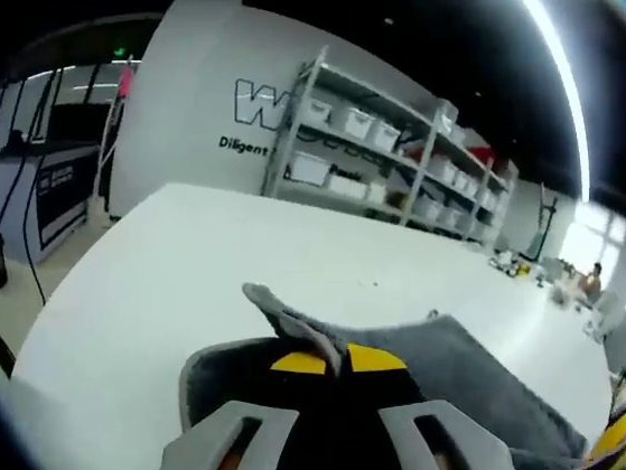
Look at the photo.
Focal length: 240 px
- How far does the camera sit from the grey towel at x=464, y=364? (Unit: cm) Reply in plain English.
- It's about 23 centimeters away.
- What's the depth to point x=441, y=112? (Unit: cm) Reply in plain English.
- Roughly 224 centimeters.
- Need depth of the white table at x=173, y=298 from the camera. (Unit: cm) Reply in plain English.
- 23 centimeters, roughly.
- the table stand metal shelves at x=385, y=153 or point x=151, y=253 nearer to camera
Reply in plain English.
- I'd say point x=151, y=253.
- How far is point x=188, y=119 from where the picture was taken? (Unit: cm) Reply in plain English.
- Somewhere near 194 centimeters.
